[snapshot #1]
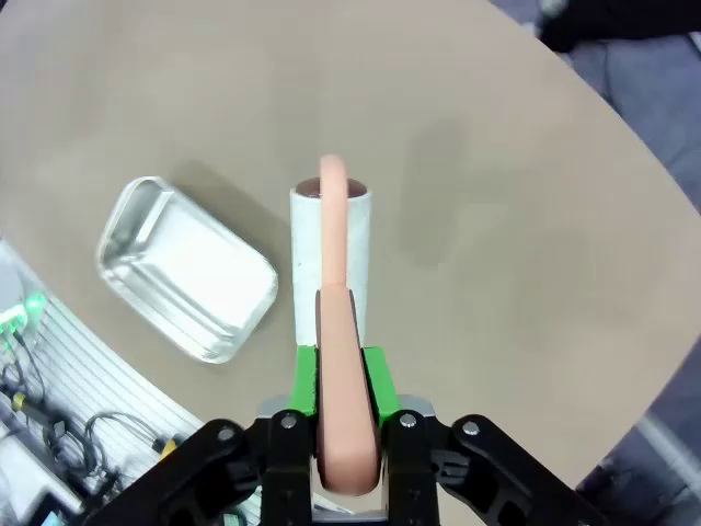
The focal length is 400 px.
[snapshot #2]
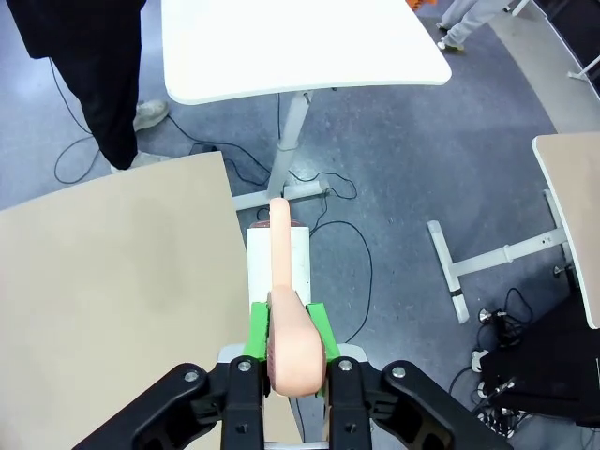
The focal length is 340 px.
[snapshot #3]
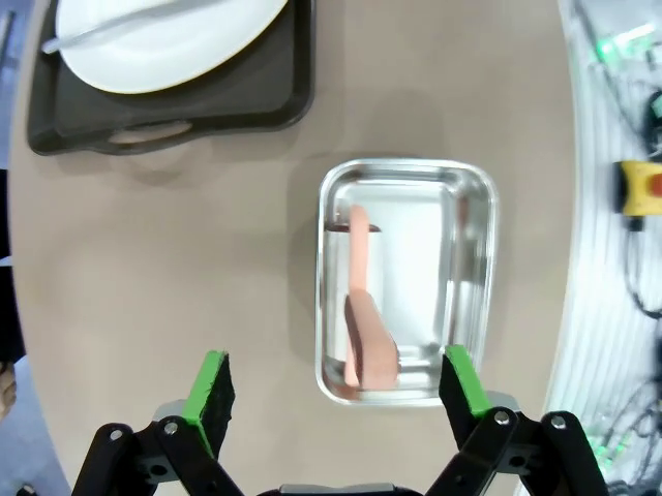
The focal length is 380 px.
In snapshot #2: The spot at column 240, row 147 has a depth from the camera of 1533 mm.
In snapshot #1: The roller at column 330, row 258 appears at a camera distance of 179 mm.
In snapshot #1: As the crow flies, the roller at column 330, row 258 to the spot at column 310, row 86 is 269 mm.
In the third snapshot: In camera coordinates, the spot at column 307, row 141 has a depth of 300 mm.
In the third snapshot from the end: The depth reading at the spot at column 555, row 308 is 404 mm.
